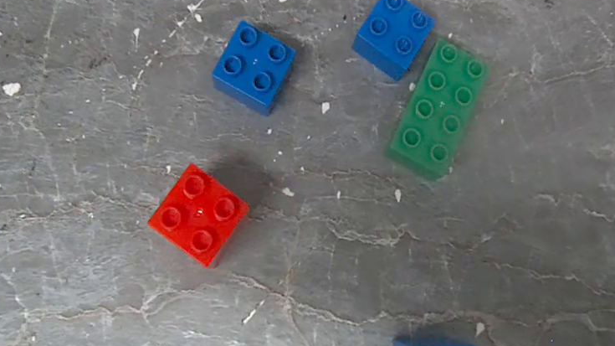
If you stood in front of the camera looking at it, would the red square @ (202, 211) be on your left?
no

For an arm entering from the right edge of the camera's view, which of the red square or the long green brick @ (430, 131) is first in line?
the long green brick

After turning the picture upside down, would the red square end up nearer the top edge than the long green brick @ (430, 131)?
yes

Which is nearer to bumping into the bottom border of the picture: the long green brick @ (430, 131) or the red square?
the red square

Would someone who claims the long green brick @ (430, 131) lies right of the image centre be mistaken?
no

